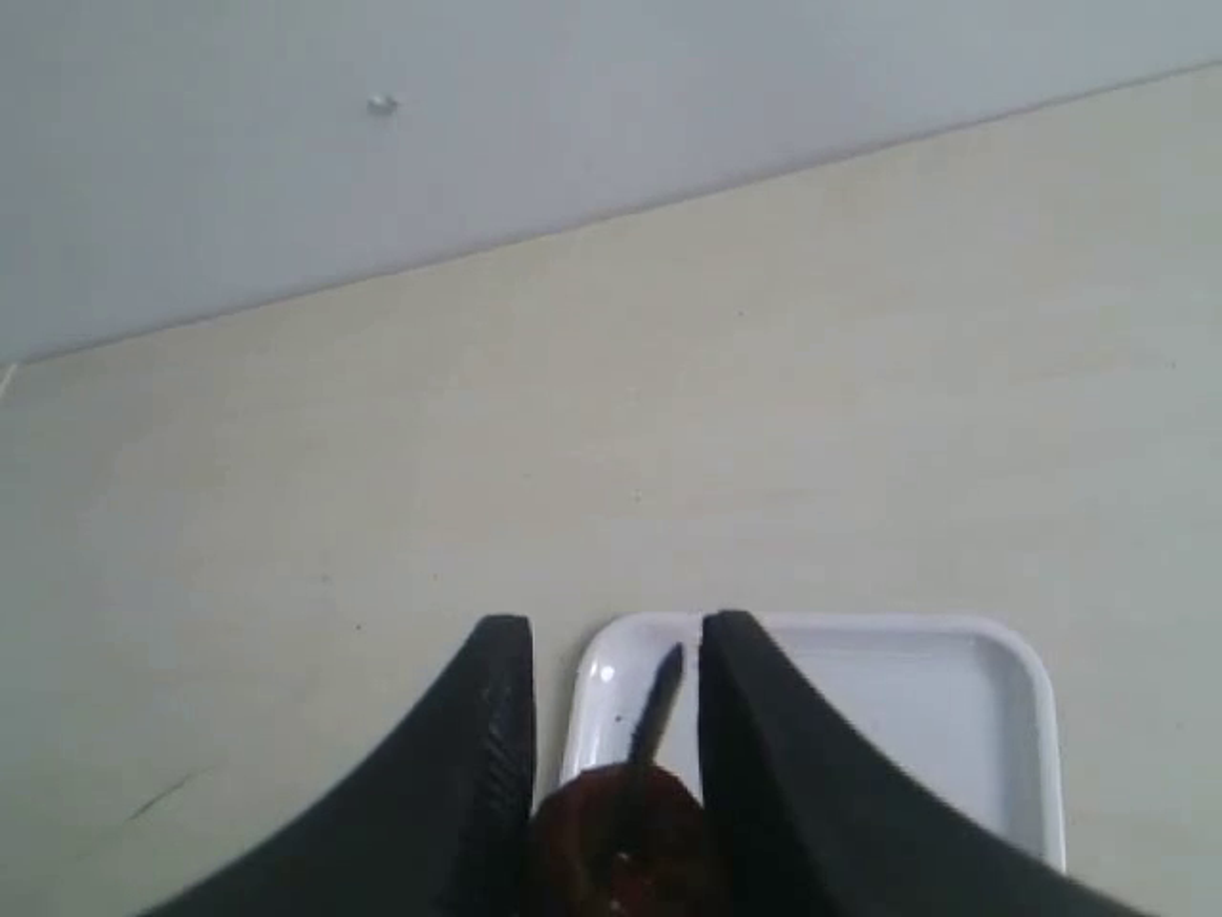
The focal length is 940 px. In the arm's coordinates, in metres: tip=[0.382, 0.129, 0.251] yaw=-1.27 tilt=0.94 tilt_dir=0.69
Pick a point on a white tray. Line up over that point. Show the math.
White tray: pixel (948, 692)
Where the gripper would land: (957, 843)
Error right in the image: about 0.005 m
Error up in the image: about 0.052 m
Image right, in the arm's axes = (cos(yaw), sin(yaw)) = (cos(-1.27), sin(-1.27)) = (0.296, -0.955)
Image up, in the arm's axes = (-sin(yaw), cos(yaw)) = (0.955, 0.296)
Move = error right * image right + error up * image up = 0.005 * (0.296, -0.955) + 0.052 * (0.955, 0.296) = (0.051, 0.011) m
Goal = tip + move = (0.382, 0.129) + (0.051, 0.011) = (0.433, 0.140) m
Distance to move = sqrt(0.051^2 + 0.011^2) = 0.052 m
Lined up to begin with (within 0.02 m)? 0.052 >= 0.02, so no
